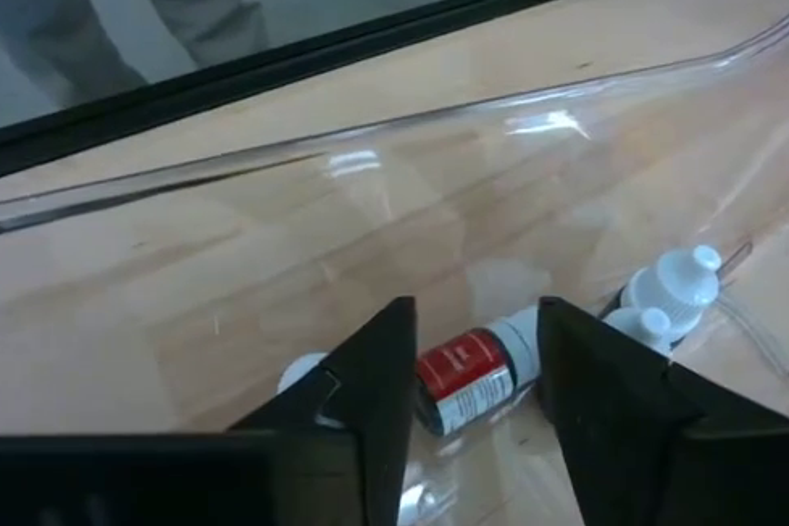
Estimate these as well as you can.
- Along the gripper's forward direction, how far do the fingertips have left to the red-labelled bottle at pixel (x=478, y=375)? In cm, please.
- 0.5 centimetres
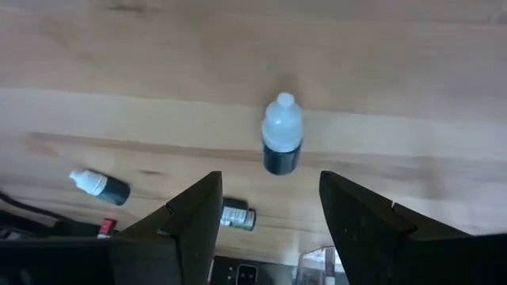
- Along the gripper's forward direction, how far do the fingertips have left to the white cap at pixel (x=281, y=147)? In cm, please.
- 0.6 centimetres
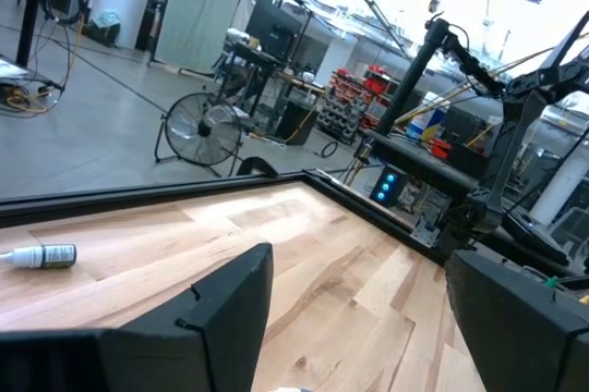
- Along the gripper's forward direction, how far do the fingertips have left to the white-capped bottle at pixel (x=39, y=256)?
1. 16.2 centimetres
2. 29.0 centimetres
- 1. 16.2 centimetres
